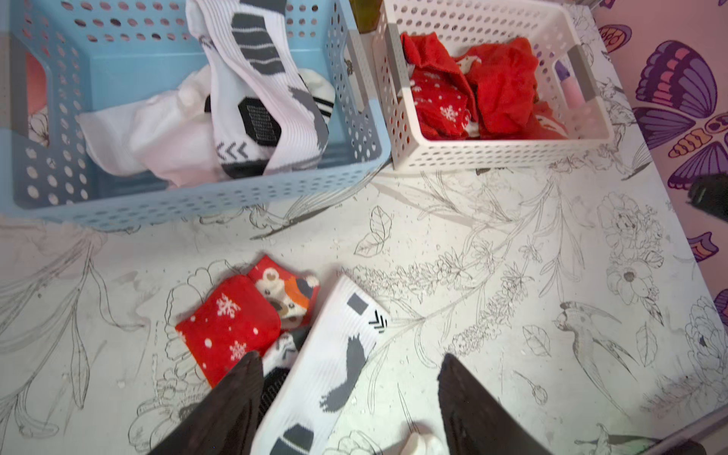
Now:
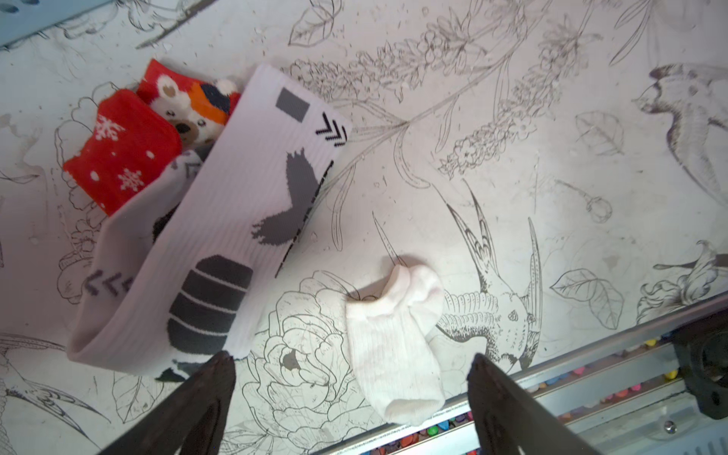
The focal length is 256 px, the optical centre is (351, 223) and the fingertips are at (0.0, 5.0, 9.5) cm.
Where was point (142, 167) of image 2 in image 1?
[248, 341]
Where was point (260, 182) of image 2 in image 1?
[330, 361]
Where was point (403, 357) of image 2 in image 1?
out of view
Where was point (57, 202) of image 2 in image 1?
[154, 351]
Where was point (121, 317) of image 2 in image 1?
out of view
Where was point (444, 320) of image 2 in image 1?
out of view
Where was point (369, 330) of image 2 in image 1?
out of view
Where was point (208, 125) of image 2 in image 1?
[296, 308]
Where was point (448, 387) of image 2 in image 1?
out of view
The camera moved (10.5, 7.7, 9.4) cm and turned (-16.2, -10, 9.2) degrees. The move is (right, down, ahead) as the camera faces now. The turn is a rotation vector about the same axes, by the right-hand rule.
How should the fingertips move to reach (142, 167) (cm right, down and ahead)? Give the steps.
Same point in image 1: (248, 341)
Lens distortion: small
Without the rotation = (248, 341) rotated by (16.2, 10, -9.2) degrees = (315, 268)
Parallax in x = 315 - 142 = 173 px
Pixels from centre = 315 - 351 = -36 px
Depth = (focal length * move right - pixels from centre * move ahead) / parallax = (256 * 10.5 - (-36) * 9.4) / 173 = (2688 - (-338.4)) / 173 = 3026.4 / 173 = 17.5 cm
Right of the camera ~ -14.3 cm
Down from the camera ~ -3.6 cm
Offset = (right, down, depth) - fingertips = (-14.3, -3.6, 17.5) - (0.0, 5.0, 9.5) = (-14.3, -8.6, 8.0) cm
Between the fingers? no
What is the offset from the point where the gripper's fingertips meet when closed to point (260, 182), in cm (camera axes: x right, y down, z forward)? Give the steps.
Same point in image 1: (330, 361)
Lens distortion: small
Without the rotation = (330, 361) rotated by (16.2, 10, -9.2) degrees = (390, 277)
Parallax in x = 390 - 260 = 130 px
Pixels from centre = 390 - 351 = 39 px
Depth = (focal length * move right - pixels from centre * move ahead) / parallax = (256 * 10.5 - 39 * 9.4) / 130 = (2688 - 366.6) / 130 = 2321.4 / 130 = 17.9 cm
Right of the camera ~ -6.3 cm
Down from the camera ~ -2.7 cm
Offset = (right, down, depth) - fingertips = (-6.3, -2.7, 17.9) - (0.0, 5.0, 9.5) = (-6.3, -7.7, 8.4) cm
Between the fingers? no
